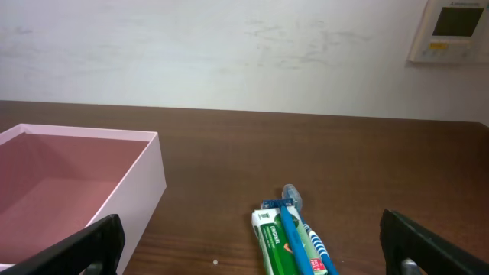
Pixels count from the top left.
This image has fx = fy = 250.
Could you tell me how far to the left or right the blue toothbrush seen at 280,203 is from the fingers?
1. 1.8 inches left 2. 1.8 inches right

2

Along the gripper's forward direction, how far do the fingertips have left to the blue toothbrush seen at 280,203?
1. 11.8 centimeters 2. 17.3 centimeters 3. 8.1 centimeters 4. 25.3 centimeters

2

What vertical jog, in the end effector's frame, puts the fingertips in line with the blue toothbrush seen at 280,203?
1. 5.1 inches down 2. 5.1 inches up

1

